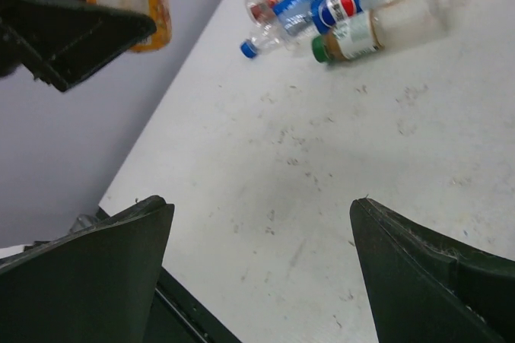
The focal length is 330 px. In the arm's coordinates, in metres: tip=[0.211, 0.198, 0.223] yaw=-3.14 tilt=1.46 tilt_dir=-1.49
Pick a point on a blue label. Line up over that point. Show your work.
Blue label: at (337, 6)
Going straight down, the gripper lands at: (407, 287)
Offset right in the image ~ -0.001 m
Offset up in the image ~ 0.382 m
Image right, in the arm's axes = (cos(yaw), sin(yaw)) = (cos(-3.14), sin(-3.14)) = (-1.000, -0.002)
Image up, in the arm's axes = (-sin(yaw), cos(yaw)) = (0.002, -1.000)
Move = offset right * image right + offset up * image up = -0.001 * (-1.000, -0.002) + 0.382 * (0.002, -1.000) = (0.002, -0.382) m
New position = tip + move = (0.211, 0.198) + (0.002, -0.382) = (0.213, -0.184) m
Length of the move = sqrt(0.002**2 + (-0.382)**2) = 0.382 m
Lined up already (within 0.02 m)? 0.382 >= 0.02, so no
